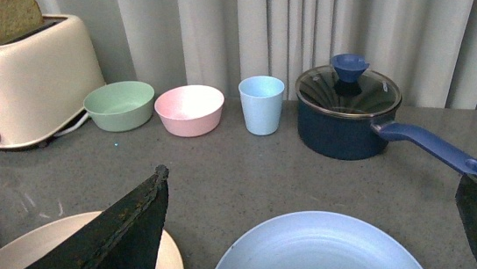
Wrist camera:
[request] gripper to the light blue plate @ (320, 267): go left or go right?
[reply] Right.
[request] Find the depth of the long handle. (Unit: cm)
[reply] About 42.4 centimeters.
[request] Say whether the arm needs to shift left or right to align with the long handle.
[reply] Right.
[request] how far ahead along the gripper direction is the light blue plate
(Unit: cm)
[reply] About 16.3 centimeters.
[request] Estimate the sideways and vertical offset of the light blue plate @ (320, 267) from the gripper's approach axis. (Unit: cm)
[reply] Right: 3.5 centimeters, down: 27.3 centimeters.
